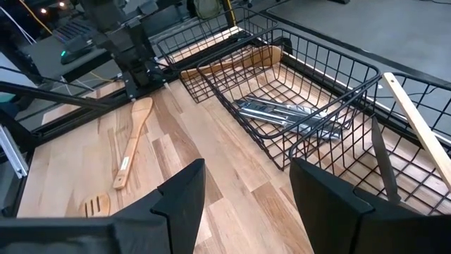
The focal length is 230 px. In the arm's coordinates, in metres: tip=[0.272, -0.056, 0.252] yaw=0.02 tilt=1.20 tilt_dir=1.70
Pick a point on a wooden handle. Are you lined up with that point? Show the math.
Wooden handle: at (425, 134)
Going straight down, the gripper lands: below the image
Gap right in the image ≈ 0.187 m
Gap up in the image ≈ 0.125 m
Image right, in the arm's axes = (cos(yaw), sin(yaw)) = (cos(0.02), sin(0.02)) = (1.000, 0.020)
Image up, in the arm's axes = (-sin(yaw), cos(yaw)) = (-0.020, 1.000)
Move = gap right × image right + gap up × image up = 0.187 × (1.000, 0.020) + 0.125 × (-0.020, 1.000) = (0.184, 0.129) m
Goal = tip + move = (0.272, -0.056) + (0.184, 0.129) = (0.456, 0.073) m
Length of the move = √(0.184² + 0.129²) = 0.225 m
Lined up (within 0.02 m)? 0.225 ≥ 0.02, so no
